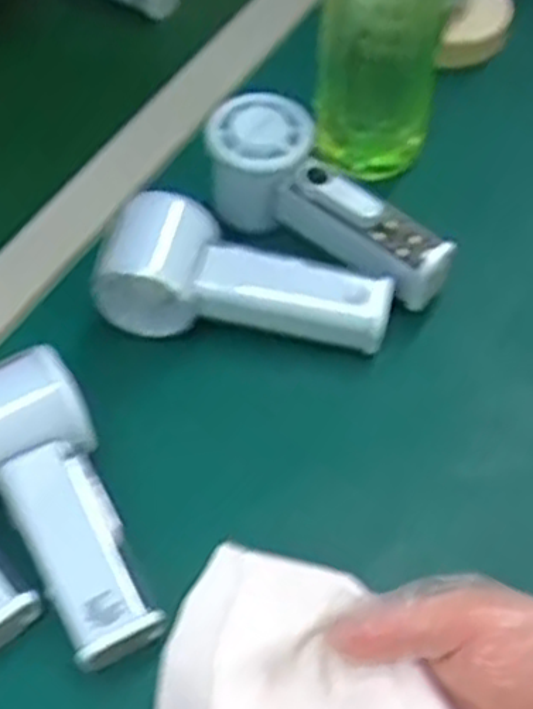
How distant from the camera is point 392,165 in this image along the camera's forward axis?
23.74 inches

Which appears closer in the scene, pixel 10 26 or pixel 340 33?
pixel 340 33

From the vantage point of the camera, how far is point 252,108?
1.765 ft

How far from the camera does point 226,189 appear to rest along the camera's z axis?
1.832 ft

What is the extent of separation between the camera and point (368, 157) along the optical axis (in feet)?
1.970

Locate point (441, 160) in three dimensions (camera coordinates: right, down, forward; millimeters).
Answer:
(144, -159, 801)

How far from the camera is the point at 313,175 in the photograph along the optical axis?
542mm

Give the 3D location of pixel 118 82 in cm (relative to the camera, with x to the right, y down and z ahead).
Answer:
(-12.9, -23.4, 83.7)

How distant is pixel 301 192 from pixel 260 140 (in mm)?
38

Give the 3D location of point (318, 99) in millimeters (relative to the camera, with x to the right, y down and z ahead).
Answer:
(31, -153, 586)

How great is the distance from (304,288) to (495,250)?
332 mm

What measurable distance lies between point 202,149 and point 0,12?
0.340m

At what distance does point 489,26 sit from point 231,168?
0.241 metres

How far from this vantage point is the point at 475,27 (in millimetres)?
681

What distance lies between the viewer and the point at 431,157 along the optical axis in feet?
2.643

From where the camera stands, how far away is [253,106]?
0.538 m

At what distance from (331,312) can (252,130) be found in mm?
124

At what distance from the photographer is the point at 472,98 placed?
28.63 inches

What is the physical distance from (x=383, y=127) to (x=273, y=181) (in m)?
0.102

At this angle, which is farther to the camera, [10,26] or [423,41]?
[10,26]
